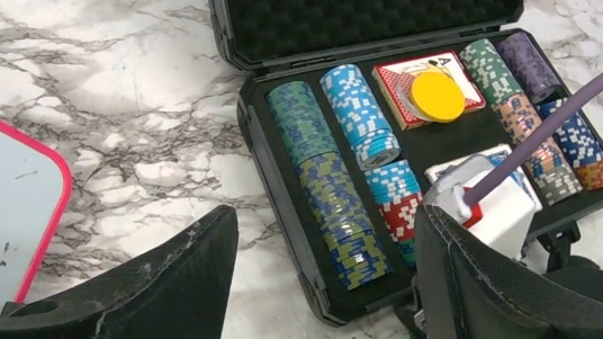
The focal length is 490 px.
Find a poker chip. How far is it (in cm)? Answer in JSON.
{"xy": [359, 114], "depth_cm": 40.0}
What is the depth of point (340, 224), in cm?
35.3
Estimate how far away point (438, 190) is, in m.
0.259
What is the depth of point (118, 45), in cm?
44.2
